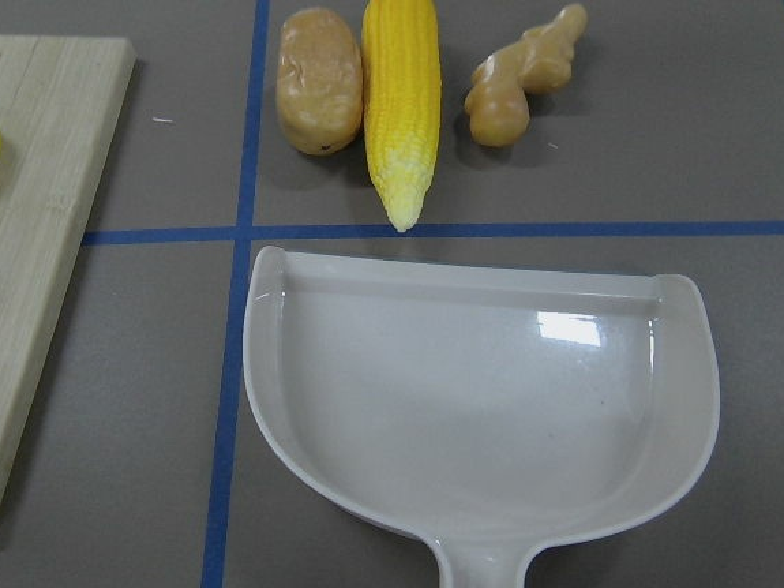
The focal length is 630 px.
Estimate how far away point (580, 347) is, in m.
0.344
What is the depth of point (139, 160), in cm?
40.9
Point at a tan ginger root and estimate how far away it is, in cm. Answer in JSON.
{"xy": [532, 64], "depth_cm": 40.4}
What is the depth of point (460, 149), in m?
0.410
